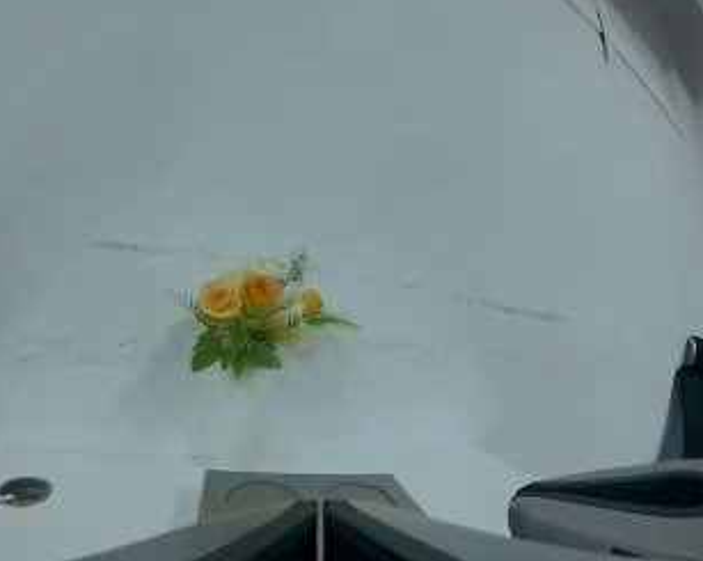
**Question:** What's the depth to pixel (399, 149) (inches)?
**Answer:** 23.7 inches.

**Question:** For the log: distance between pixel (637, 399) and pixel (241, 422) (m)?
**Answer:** 1.414 metres

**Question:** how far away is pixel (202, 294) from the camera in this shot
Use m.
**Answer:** About 0.314 metres from the camera.

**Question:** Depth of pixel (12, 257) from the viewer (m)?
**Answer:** I'd say 0.344 metres.

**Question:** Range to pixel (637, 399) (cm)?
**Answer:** Approximately 106.3 centimetres.

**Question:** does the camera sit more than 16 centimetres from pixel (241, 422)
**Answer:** Yes.

